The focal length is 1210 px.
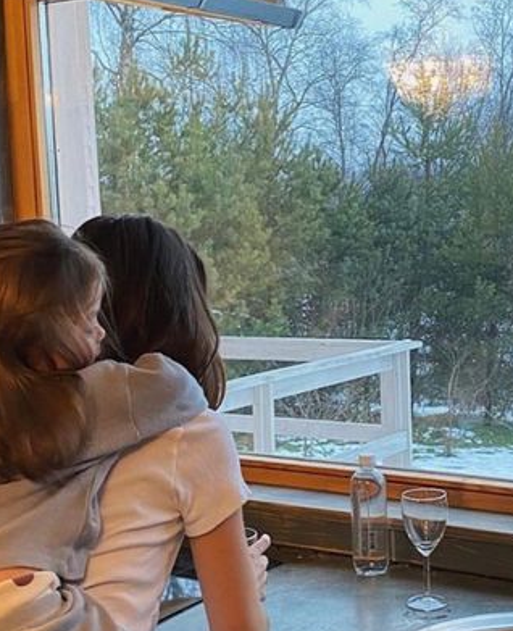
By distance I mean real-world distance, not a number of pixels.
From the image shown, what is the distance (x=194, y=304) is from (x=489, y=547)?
2.11ft

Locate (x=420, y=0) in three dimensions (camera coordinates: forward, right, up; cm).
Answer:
(206, 28, 54)

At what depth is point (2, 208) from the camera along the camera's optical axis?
2.55 metres

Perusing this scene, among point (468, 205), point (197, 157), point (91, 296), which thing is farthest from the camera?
point (197, 157)

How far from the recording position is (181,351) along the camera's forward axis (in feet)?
5.53

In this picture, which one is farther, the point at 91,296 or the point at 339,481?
the point at 339,481

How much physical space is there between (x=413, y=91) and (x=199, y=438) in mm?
889

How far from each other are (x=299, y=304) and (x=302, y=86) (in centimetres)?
40

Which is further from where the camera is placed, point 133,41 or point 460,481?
point 133,41

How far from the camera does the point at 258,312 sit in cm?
236

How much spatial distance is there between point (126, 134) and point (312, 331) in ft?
1.90

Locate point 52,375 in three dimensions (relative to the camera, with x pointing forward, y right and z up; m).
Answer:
(1.35, -0.22, -0.07)

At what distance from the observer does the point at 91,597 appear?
4.50ft

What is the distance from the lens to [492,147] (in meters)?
2.01

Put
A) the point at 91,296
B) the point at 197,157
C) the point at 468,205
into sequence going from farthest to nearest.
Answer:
the point at 197,157 > the point at 468,205 > the point at 91,296

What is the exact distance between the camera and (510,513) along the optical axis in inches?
79.4

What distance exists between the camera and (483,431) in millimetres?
2080

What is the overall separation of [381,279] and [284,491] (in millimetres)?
447

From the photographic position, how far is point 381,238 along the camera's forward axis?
7.13 ft

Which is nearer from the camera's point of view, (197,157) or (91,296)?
(91,296)

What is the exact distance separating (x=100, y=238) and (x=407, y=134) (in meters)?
0.66

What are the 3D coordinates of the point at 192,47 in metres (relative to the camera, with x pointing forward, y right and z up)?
(2.39, -0.12, 0.52)

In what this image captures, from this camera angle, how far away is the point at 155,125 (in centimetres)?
246
